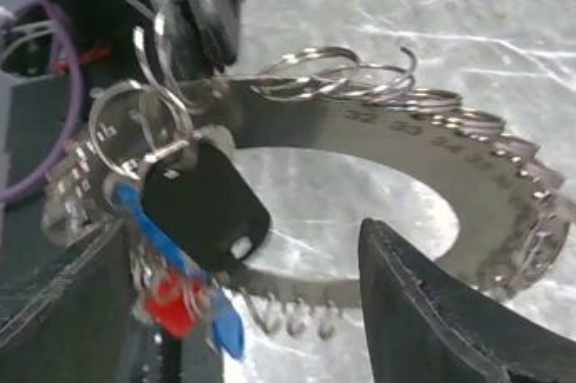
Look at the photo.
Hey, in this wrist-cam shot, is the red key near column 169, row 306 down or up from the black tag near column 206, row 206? down
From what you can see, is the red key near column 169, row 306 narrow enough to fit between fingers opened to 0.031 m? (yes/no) yes
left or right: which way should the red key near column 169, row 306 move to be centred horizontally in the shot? right
